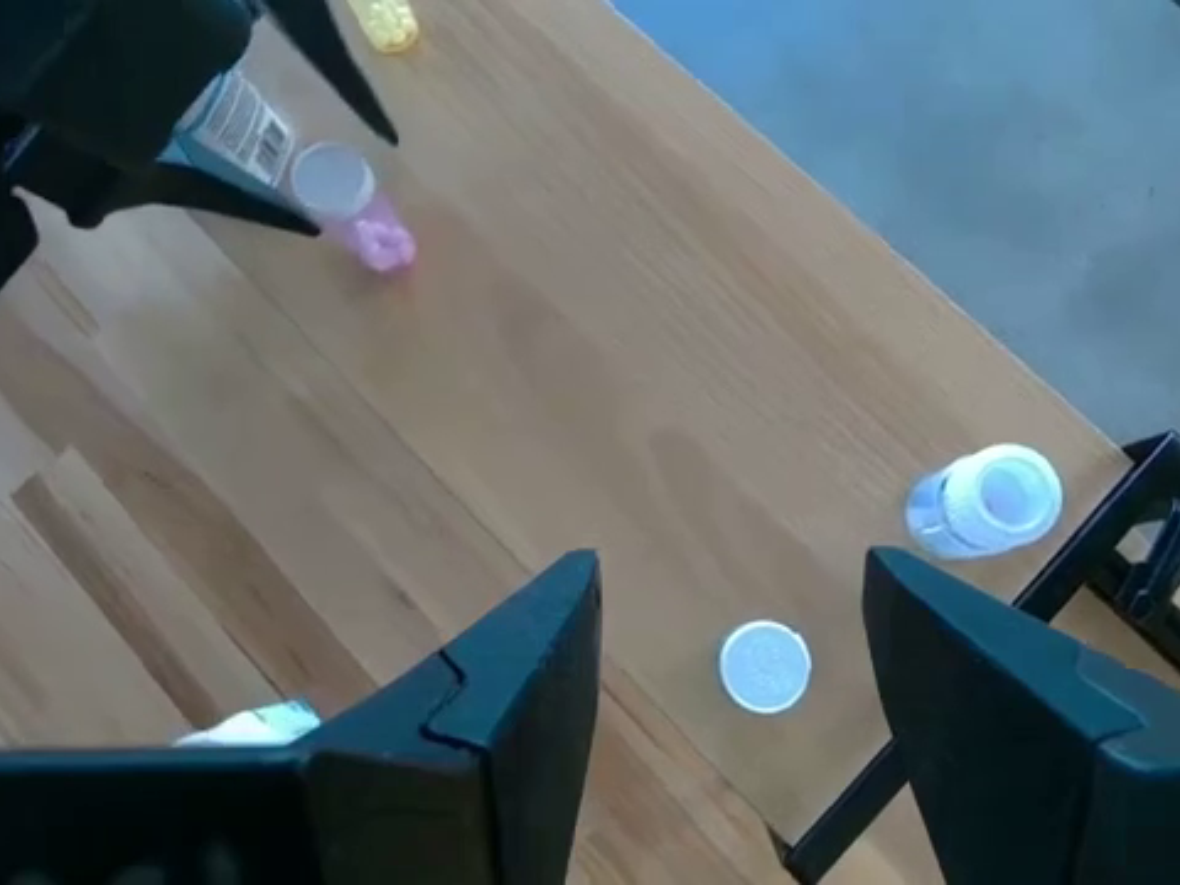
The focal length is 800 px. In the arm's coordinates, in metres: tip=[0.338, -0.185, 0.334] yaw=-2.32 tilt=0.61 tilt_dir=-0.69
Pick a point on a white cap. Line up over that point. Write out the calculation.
White cap: at (765, 660)
Where the gripper would land: (716, 624)
Gap right in the picture ≈ 0.014 m
Gap up in the picture ≈ -0.012 m
Picture right, in the arm's axes = (cos(yaw), sin(yaw)) = (cos(-2.32), sin(-2.32)) = (-0.681, -0.732)
Picture up, in the arm's axes = (-sin(yaw), cos(yaw)) = (0.732, -0.681)
Move = gap right × picture right + gap up × picture up = 0.014 × (-0.681, -0.732) + (-0.012) × (0.732, -0.681) = (-0.018, -0.002) m
Goal = tip + move = (0.338, -0.185) + (-0.018, -0.002) = (0.320, -0.187) m
Distance to move = √((-0.018)² + (-0.002)²) = 0.018 m
Lined up already (within 0.02 m)? 0.018 < 0.02, so yes
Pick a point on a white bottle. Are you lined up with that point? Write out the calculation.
White bottle: at (984, 507)
Where the gripper would land: (716, 624)
Gap right in the picture ≈ 0.083 m
Gap up in the picture ≈ 0.035 m
Picture right, in the arm's axes = (cos(yaw), sin(yaw)) = (cos(-2.32), sin(-2.32)) = (-0.681, -0.732)
Picture up, in the arm's axes = (-sin(yaw), cos(yaw)) = (0.732, -0.681)
Move = gap right × picture right + gap up × picture up = 0.083 × (-0.681, -0.732) + 0.035 × (0.732, -0.681) = (-0.031, -0.085) m
Goal = tip + move = (0.338, -0.185) + (-0.031, -0.085) = (0.307, -0.270) m
Distance to move = √((-0.031)² + (-0.085)²) = 0.090 m
Lined up (within 0.02 m)? 0.090 ≥ 0.02, so no
